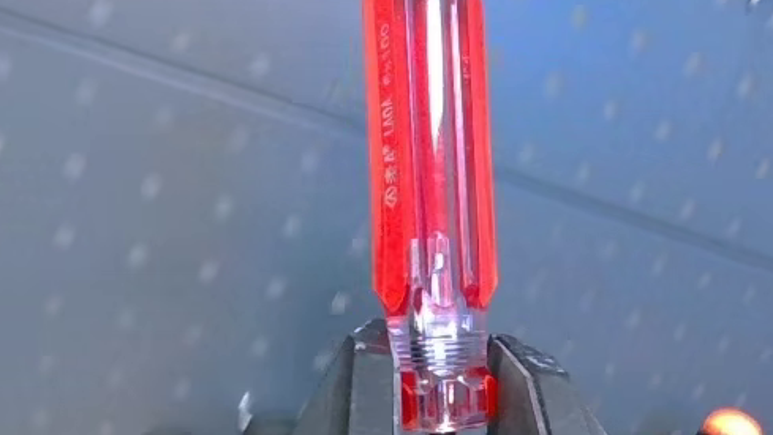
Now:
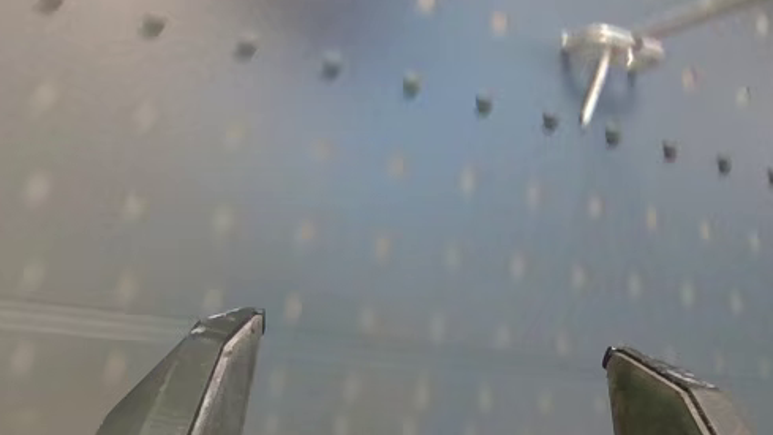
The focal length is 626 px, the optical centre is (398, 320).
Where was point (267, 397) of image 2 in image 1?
hidden
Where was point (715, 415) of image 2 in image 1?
on the gripper
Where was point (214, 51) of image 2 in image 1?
out of view
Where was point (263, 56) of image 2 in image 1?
out of view
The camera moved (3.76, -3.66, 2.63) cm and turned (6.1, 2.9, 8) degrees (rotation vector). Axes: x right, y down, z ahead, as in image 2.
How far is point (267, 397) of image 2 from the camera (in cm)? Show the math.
Match in image 1: hidden, so can't triangulate
Estimated depth ~ 21.4 cm
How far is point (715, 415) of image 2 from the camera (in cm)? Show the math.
Match in image 1: it moves with the camera, so can't triangulate
Estimated depth ~ 9.6 cm
